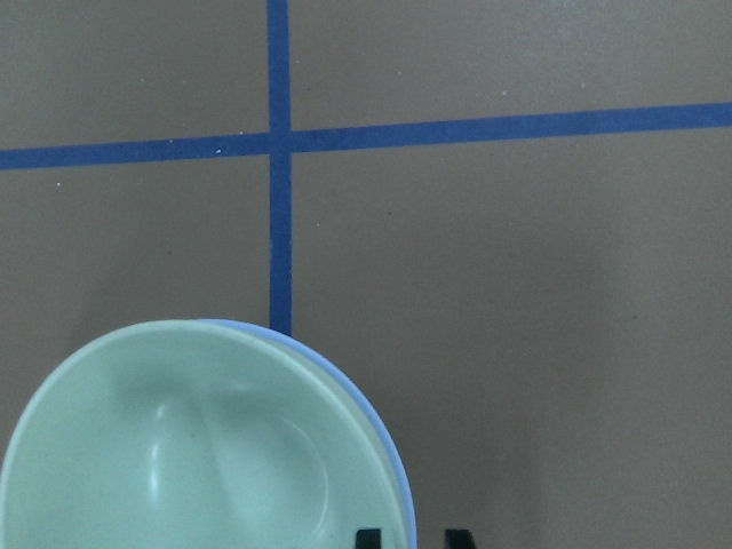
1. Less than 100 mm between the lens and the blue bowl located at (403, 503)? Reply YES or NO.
NO
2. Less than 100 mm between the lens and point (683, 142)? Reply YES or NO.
NO
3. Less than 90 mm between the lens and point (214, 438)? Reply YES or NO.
NO
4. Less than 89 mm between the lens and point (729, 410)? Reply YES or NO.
NO
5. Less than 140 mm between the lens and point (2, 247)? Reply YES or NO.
NO
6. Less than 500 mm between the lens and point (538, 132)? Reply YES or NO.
YES
